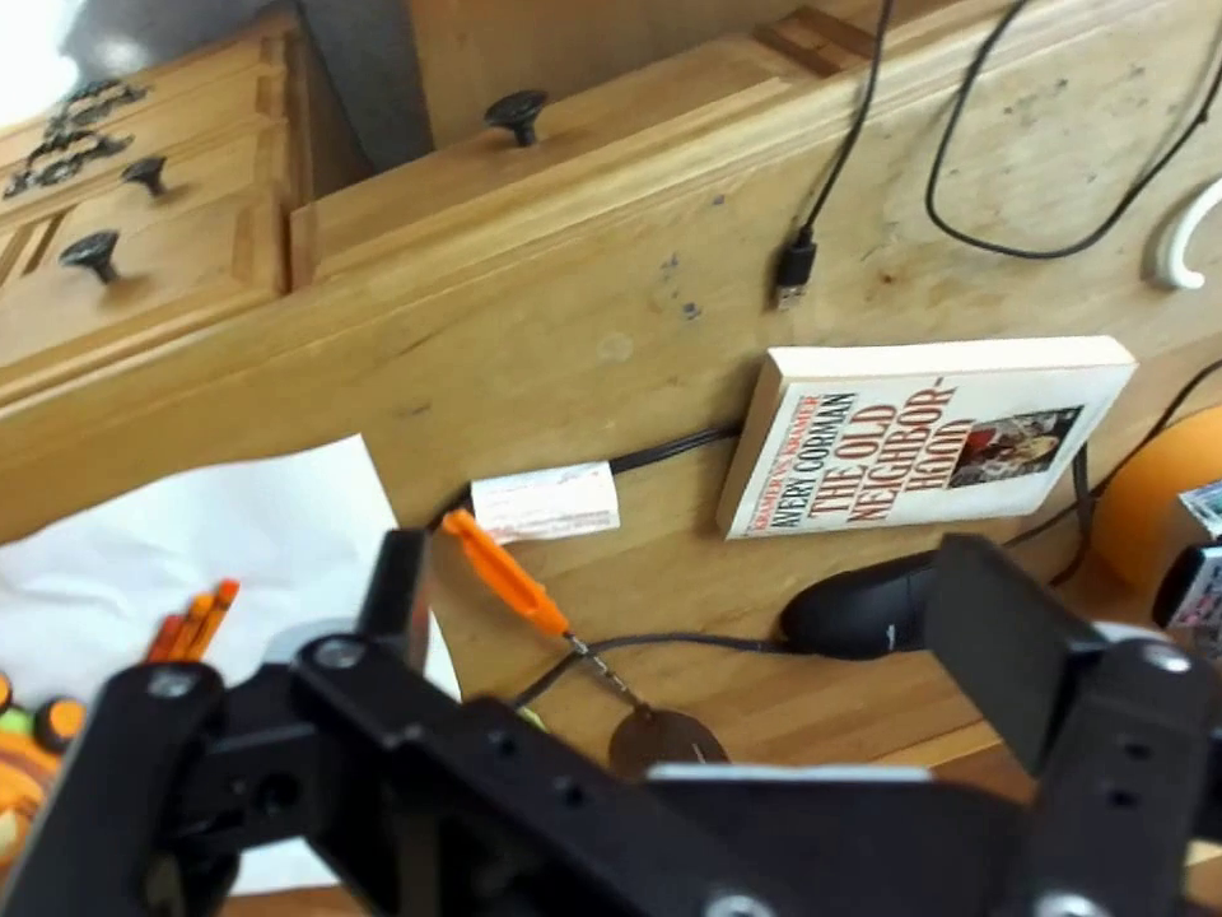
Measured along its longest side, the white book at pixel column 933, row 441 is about 7 in.
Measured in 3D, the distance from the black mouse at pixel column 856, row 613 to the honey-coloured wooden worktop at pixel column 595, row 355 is 9 in.
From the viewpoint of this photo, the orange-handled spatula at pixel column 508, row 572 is 18 in away.
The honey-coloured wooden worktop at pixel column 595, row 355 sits 16 in from the camera.
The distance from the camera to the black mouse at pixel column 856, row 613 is 20 in.
